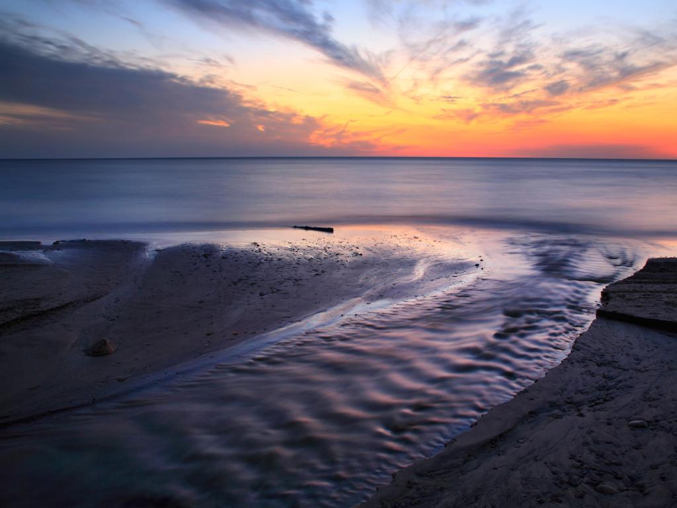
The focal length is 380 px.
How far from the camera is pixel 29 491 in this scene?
3170 mm

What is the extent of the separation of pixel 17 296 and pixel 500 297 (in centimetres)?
958

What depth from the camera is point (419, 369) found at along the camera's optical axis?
5020 mm

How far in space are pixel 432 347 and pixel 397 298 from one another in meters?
2.42

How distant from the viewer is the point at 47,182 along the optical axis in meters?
53.5

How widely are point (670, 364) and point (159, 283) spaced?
360 inches

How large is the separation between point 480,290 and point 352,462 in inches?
233

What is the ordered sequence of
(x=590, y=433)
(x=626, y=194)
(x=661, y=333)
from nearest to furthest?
(x=590, y=433)
(x=661, y=333)
(x=626, y=194)

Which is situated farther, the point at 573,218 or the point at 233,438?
the point at 573,218

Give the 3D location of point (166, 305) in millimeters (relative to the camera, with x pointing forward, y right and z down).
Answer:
(7461, -3328, 1007)

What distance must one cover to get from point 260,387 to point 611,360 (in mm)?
4468

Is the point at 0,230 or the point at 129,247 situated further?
the point at 0,230

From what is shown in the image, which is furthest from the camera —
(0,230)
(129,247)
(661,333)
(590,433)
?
(0,230)

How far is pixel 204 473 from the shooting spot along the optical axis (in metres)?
3.29

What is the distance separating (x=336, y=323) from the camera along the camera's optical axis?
6781mm

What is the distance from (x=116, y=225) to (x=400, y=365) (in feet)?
64.1

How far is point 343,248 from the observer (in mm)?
12977

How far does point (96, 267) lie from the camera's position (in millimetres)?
10016

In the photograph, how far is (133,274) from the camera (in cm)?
952

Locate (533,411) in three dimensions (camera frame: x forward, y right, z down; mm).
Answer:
(3936, 1992, 1613)

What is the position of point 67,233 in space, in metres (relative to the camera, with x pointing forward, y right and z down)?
(17.56, -12.36, -0.92)

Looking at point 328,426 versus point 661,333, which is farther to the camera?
point 661,333

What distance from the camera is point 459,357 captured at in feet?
17.4
